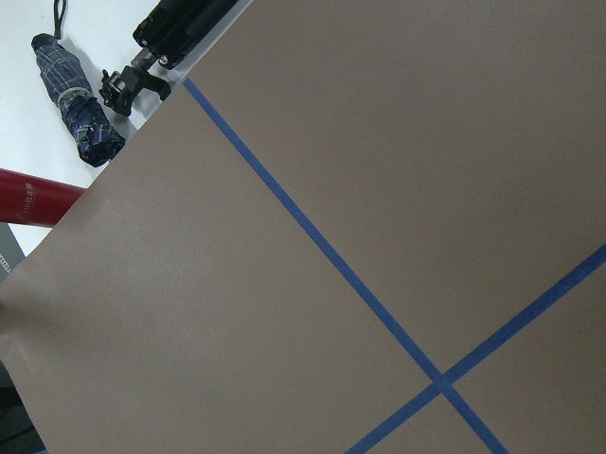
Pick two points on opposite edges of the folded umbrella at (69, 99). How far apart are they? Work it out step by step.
Physical size ≈ 5.5 cm
Opposite edges: (56, 107), (91, 87)
Size in the image = √((91 - 56)² + (107 - 87)²) = 40 px
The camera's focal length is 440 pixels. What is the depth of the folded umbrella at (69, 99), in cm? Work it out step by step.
Distance = focal length × physical size / size in the image = 440 × 5.5 / 40 = 60.5 cm
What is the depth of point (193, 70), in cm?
48.1
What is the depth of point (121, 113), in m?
0.596
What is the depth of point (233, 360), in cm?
43.2
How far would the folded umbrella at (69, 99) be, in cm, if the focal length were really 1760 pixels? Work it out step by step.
Distance = focal length × physical size / size in the image = 1760 × 5.5 / 40 = 242.0 cm
